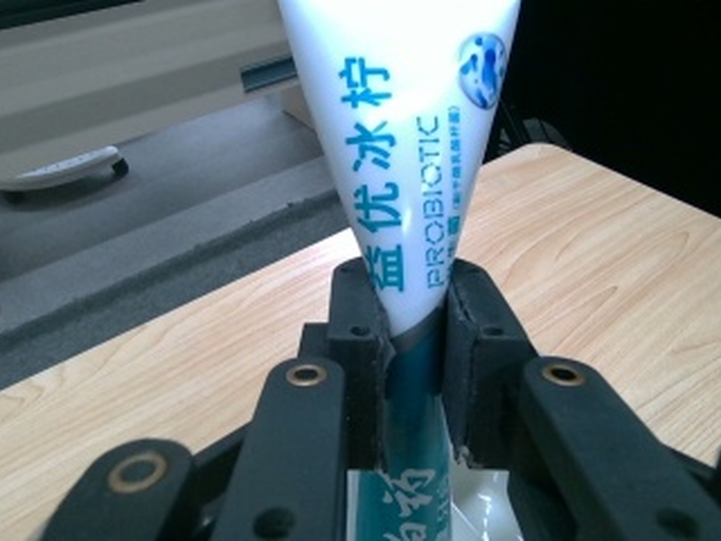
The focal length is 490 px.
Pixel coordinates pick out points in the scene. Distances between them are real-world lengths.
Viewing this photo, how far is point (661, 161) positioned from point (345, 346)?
138.4 cm

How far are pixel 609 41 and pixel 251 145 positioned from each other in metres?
1.185

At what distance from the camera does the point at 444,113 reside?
77mm

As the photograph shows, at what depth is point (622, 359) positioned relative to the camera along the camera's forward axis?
30.6 cm

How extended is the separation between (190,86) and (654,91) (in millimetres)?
1123

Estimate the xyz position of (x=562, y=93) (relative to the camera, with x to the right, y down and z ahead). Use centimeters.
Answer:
(56.7, -49.8, 137.6)

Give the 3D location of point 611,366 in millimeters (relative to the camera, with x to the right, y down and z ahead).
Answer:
(156, 60, 304)

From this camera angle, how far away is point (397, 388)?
94 mm

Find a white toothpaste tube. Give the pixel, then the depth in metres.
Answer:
(399, 145), 0.079 metres

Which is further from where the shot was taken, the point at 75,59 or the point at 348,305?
the point at 75,59

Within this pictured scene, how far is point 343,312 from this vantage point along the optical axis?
84mm

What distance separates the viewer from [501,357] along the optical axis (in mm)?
78

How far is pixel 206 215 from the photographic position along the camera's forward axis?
1487mm

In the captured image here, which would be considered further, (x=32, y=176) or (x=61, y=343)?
(x=32, y=176)

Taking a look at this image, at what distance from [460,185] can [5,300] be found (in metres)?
1.510

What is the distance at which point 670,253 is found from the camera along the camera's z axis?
37.6cm

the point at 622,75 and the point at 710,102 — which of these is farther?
the point at 622,75

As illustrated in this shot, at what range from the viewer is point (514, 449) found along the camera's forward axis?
3.07 inches
